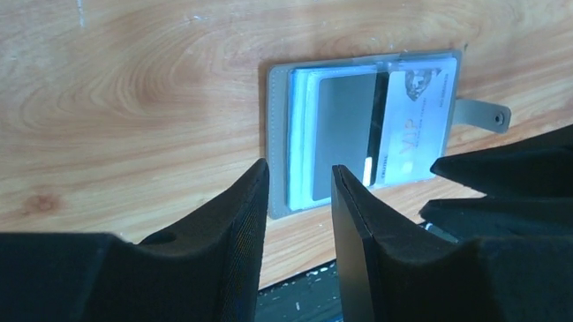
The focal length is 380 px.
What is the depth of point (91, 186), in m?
0.203
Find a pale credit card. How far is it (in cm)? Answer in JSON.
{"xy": [420, 80], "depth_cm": 26.4}
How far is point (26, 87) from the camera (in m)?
0.175
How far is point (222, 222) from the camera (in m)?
0.084
